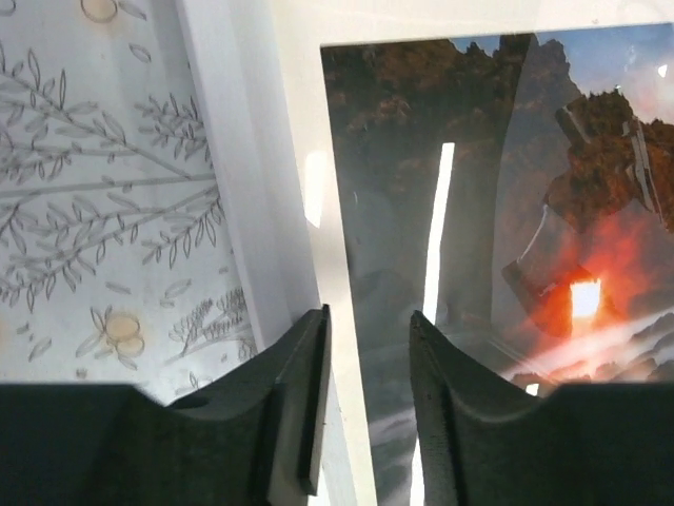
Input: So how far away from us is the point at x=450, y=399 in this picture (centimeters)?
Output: Around 7.4 centimeters.
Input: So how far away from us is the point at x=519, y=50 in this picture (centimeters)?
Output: Around 17.4 centimeters.
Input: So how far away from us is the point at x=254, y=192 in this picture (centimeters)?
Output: Around 15.2 centimeters.
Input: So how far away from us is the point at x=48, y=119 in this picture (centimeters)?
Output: Around 13.4 centimeters.
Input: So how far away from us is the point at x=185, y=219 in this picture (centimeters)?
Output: Around 15.4 centimeters.
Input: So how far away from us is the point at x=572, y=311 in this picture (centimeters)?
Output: Around 22.7 centimeters.
